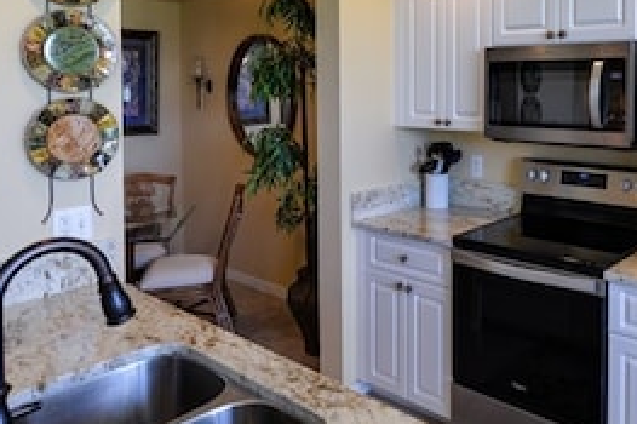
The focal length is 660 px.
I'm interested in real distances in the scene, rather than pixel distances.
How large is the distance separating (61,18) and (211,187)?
3253mm

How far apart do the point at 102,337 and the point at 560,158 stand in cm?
207

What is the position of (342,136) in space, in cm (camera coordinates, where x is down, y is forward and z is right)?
(-35, 313, 14)

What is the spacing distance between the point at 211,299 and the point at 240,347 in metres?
2.46

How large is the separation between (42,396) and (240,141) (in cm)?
357

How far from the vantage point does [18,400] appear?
1.59m

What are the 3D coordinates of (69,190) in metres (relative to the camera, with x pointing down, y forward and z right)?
(-0.08, 2.35, -0.76)

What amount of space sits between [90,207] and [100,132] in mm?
249

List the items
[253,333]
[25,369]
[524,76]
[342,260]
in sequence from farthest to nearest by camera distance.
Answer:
[253,333]
[342,260]
[524,76]
[25,369]

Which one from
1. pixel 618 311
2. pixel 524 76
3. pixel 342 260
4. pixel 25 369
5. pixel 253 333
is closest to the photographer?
pixel 25 369

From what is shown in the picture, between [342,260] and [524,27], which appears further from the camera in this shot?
[342,260]

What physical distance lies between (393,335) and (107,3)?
1793 millimetres

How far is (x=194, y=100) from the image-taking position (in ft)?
18.3

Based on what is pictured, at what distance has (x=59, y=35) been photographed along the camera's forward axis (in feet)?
7.36

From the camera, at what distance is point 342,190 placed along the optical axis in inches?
124

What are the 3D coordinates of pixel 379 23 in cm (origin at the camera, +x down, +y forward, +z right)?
(-93, 321, 31)

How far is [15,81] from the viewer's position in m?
2.23

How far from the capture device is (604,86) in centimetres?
234

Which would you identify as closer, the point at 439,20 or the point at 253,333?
the point at 439,20

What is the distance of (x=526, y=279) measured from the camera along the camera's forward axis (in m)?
2.40

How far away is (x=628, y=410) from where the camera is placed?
7.08ft

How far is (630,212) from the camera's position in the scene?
262 cm

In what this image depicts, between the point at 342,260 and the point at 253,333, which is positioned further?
the point at 253,333
